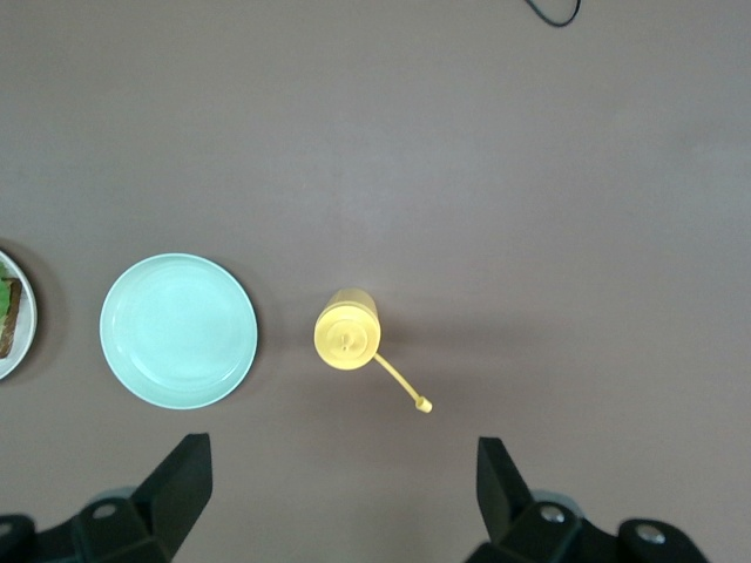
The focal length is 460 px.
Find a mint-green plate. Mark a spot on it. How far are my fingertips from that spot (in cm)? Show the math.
Where the fingertips would meet: pixel (348, 448), depth ≈ 16.4 cm
Mint-green plate: pixel (178, 327), depth ≈ 58.5 cm
Forward = object depth - fingertip depth = 58.5 - 16.4 = 42.1 cm
Right of the fingertips ≈ -24.7 cm
Down from the fingertips ≈ -0.2 cm
Distance = sqrt(forward^2 + right^2 + down^2) = sqrt(42.1^2 + (-24.7)^2 + (-0.2)^2) = 48.8 cm
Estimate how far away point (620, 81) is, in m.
0.562
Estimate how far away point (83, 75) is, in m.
0.564
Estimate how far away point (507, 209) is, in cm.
57.6
